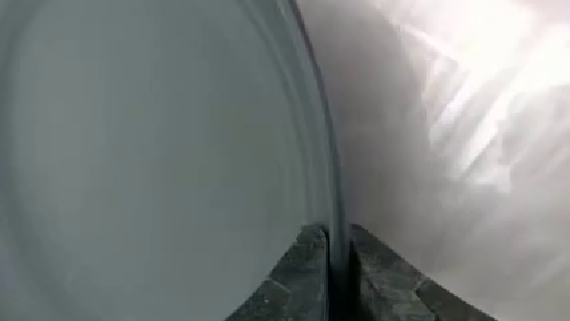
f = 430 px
* **the point at (x=496, y=28) depth:** 100 millimetres.
* **the point at (x=417, y=243) depth:** 111 millimetres.
* **the point at (x=56, y=313) depth:** 180 millimetres.
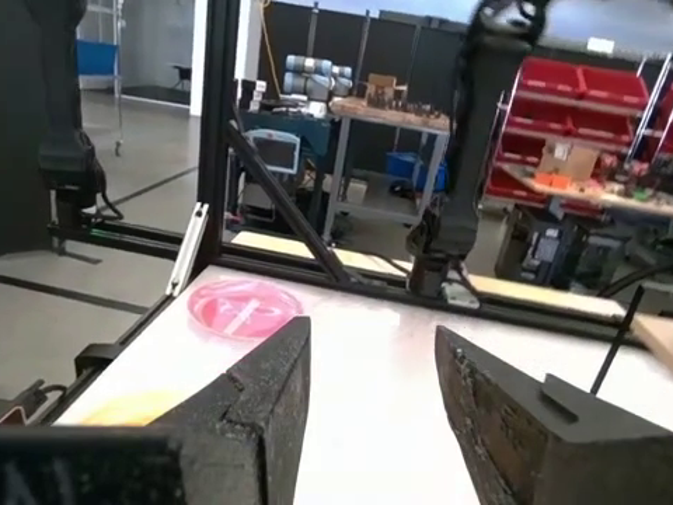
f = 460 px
* **the point at (x=607, y=79) depth:** 3446 millimetres.
* **the point at (x=651, y=126) depth:** 3567 millimetres.
* **the point at (x=391, y=170) depth:** 2952 millimetres.
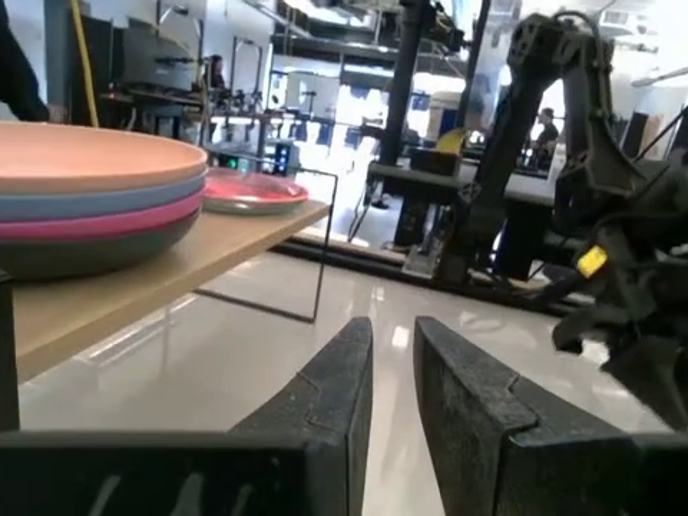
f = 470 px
* **the point at (x=356, y=337) depth:** 92 millimetres.
* **the point at (x=525, y=248) depth:** 1021 millimetres.
* **the point at (x=83, y=303) depth:** 225 millimetres.
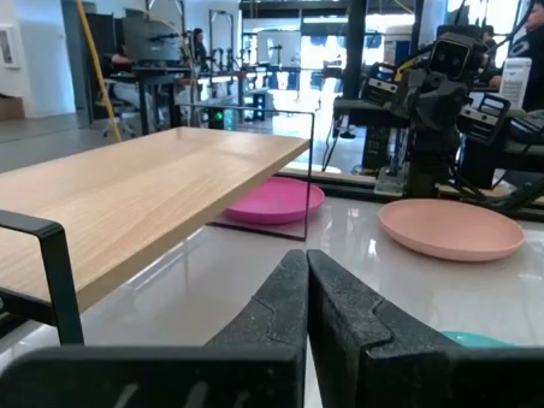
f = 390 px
* **the point at (x=134, y=169) depth:** 357 millimetres.
* **the point at (x=513, y=120) depth:** 954 millimetres.
* **the point at (x=158, y=158) depth:** 394 millimetres.
